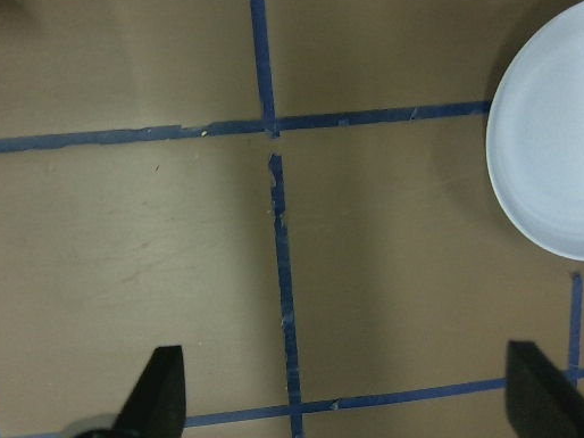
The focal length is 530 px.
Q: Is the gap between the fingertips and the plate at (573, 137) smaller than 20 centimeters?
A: No
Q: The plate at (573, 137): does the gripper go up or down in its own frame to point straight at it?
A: Up
